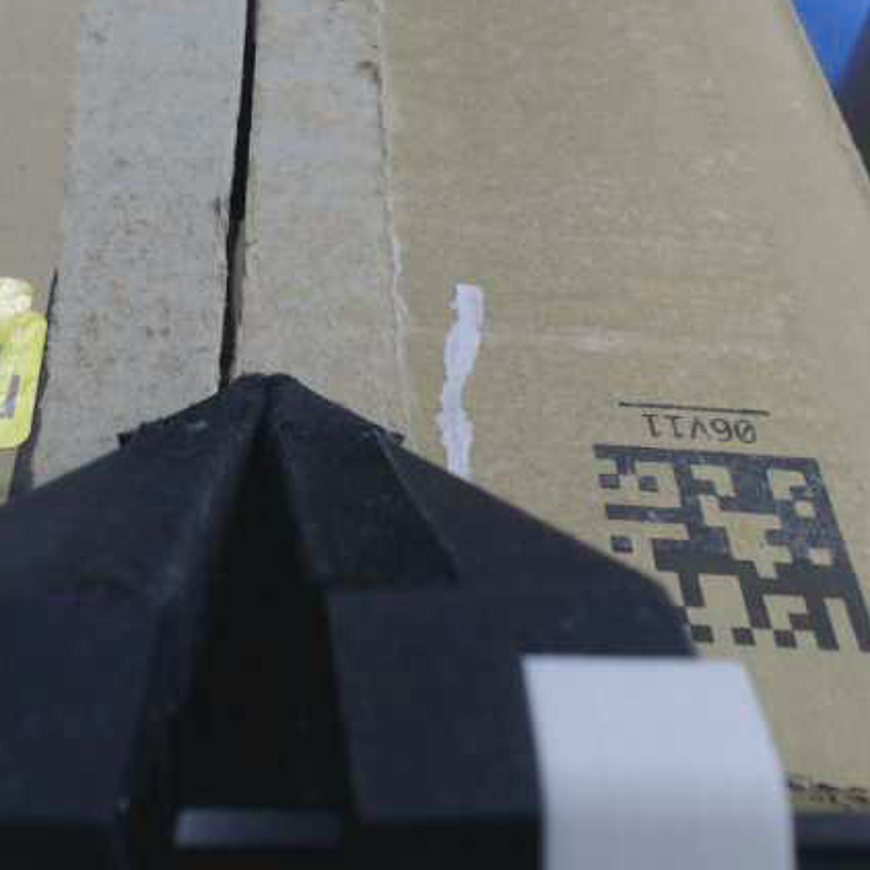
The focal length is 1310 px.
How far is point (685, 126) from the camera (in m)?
0.188
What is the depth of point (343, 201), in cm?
17.9
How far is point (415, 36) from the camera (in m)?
0.194
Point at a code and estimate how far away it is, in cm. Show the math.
Position in the image: (739, 530)
Edges: (610, 542), (847, 554)
Size in the image = sqrt((847 - 610)^2 + (554 - 542)^2) = 237 px
Actual size ≈ 2.9 cm
Depth = focal length * actual size / size in the image = 1310 * 2.9 / 237 = 16.0 cm
